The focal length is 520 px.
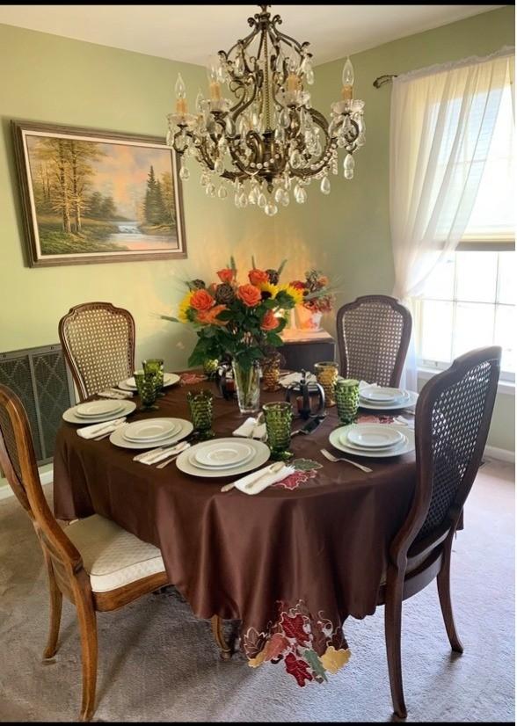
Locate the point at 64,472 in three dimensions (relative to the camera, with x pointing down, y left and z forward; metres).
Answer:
(0.41, 0.73, 1.95)

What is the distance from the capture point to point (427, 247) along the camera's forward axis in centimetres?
335

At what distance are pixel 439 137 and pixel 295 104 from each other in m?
1.62

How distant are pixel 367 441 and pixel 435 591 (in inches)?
38.5

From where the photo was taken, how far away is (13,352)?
3.09 m

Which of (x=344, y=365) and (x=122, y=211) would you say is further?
(x=122, y=211)

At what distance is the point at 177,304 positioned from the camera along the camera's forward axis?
388cm

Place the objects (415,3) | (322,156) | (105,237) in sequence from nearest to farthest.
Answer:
(322,156), (415,3), (105,237)

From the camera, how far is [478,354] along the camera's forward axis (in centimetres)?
151

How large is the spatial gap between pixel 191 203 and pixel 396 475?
2.90 m

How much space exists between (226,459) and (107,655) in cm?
94

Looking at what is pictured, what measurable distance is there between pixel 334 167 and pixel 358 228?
173cm

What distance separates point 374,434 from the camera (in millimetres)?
1752

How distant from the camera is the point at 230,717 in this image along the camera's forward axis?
5.37 ft

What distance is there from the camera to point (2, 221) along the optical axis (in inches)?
116

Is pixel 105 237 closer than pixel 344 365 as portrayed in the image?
No

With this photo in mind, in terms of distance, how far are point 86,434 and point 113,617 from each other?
2.66 ft

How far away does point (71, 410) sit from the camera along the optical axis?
2119 mm

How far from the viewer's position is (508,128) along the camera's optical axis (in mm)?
2949

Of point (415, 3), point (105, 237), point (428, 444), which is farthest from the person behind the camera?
point (105, 237)

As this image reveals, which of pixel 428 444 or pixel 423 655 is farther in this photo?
pixel 423 655

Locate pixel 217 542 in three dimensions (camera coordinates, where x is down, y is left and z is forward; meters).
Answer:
(0.52, 0.12, 1.50)

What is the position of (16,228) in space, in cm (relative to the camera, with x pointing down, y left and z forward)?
(-78, 141, 302)
